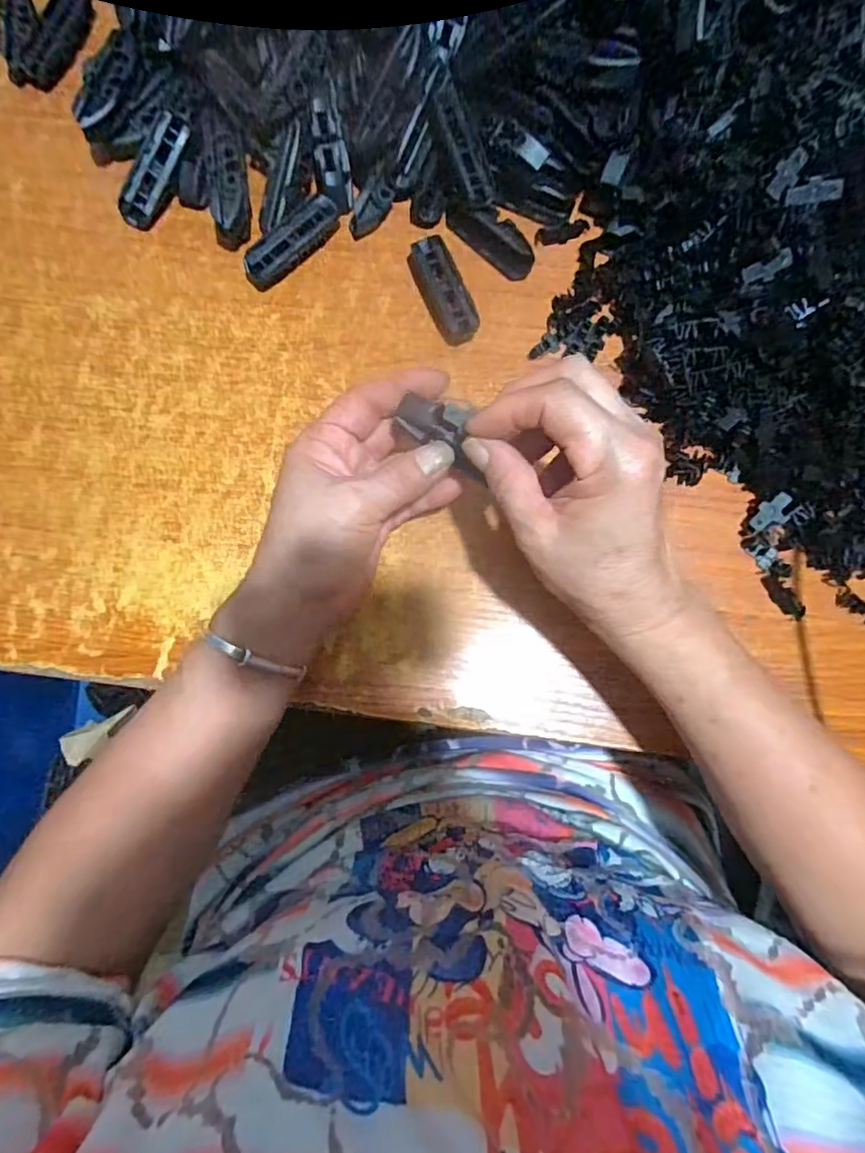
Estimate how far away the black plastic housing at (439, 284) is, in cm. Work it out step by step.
Edges: (418, 240), (468, 342)
Physical size ≈ 7.5 cm
Size in pixels = √((468 - 418)² + (342 - 240)²) = 114 px
Focal length ≈ 570 px
Depth = focal length × physical size / size in pixels = 570 × 7.5 / 114 = 37.5 cm
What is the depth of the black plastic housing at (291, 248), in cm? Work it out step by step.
Edges: (247, 279), (335, 204)
Physical size ≈ 7.7 cm
Size in pixels = √((335 - 247)² + (279 - 204)²) = 116 px
Depth = focal length × physical size / size in pixels = 570 × 7.7 / 116 = 37.8 cm
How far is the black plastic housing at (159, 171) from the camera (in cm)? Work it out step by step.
Edges: (181, 117), (131, 227)
Physical size ≈ 8.0 cm
Size in pixels = √((181 - 131)² + (227 - 117)²) = 121 px
Depth = focal length × physical size / size in pixels = 570 × 8.0 / 121 = 37.7 cm
